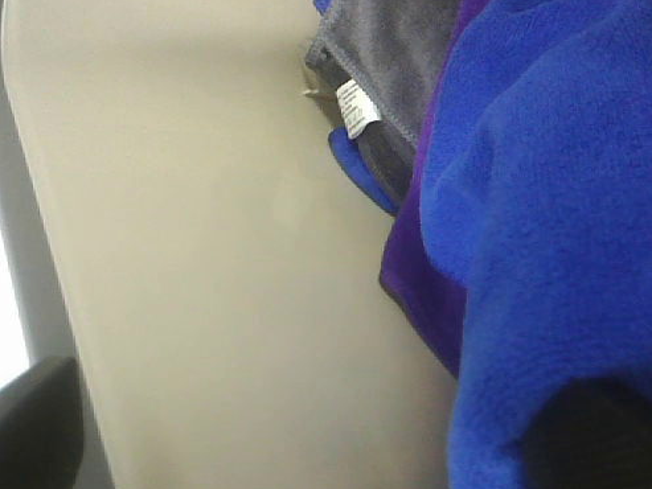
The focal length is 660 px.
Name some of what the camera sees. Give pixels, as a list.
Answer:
- blue towel [586, 198]

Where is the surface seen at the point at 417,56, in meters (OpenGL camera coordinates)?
(0.037, 0.076, -0.267)

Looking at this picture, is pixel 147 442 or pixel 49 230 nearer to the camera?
pixel 147 442

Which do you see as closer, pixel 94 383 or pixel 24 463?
pixel 24 463

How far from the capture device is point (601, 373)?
0.334ft

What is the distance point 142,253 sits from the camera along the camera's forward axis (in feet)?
0.72

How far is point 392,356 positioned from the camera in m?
0.25

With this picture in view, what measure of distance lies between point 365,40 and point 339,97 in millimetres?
41

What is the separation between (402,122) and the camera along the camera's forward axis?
283 mm

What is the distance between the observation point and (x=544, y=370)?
11.0 centimetres

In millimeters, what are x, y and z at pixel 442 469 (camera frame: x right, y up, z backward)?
(38, -75, -225)

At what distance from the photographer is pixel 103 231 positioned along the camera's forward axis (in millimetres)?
219

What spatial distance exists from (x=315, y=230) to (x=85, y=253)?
102 mm

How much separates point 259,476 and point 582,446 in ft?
0.36

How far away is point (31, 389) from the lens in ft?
0.33

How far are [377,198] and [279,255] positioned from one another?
7.7cm

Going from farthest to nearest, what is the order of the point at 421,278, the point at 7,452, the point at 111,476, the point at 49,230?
the point at 421,278 > the point at 49,230 > the point at 111,476 > the point at 7,452

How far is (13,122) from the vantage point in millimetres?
234
